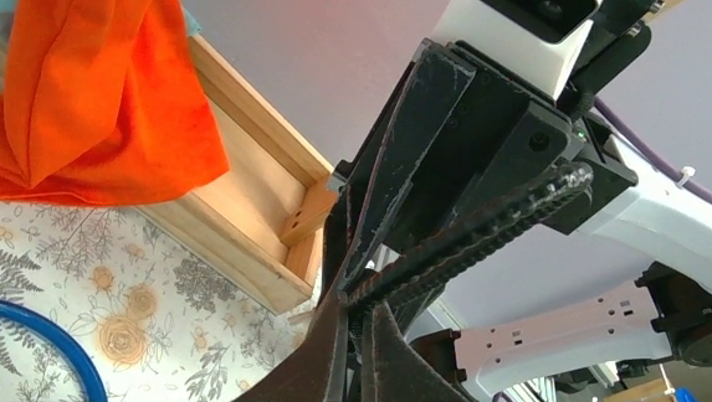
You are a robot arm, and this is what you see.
farther object (the spot at <516, 24> | the spot at <165, 175>): the spot at <165, 175>
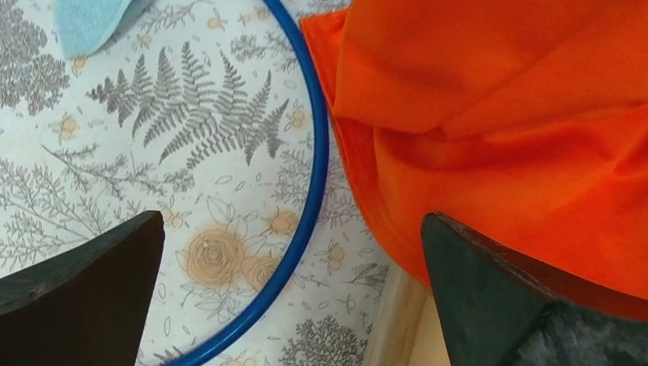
farther object (the spot at <281, 190> | the spot at <82, 350>): the spot at <281, 190>
